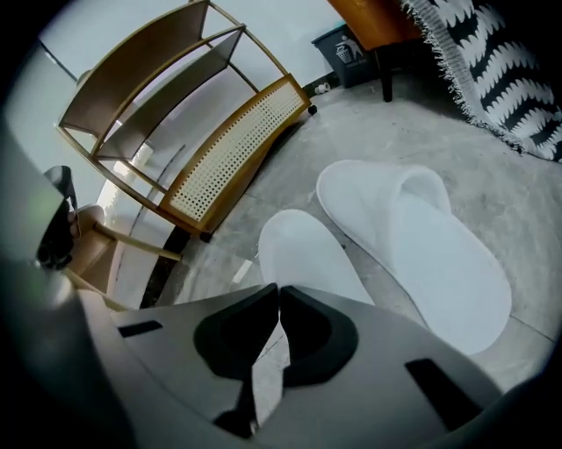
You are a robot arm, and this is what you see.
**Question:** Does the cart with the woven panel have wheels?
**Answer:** Yes, it does.

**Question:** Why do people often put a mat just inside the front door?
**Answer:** It catches dirt and water from shoes before they spread through the home.

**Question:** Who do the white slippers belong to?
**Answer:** I can't tell who owns them from what I see.

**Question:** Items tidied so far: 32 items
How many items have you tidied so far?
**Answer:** 32 items.

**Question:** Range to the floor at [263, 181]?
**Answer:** 378 mm.

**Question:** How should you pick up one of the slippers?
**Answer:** I should grip it gently by an edge, since it looks soft, and lift it slowly.

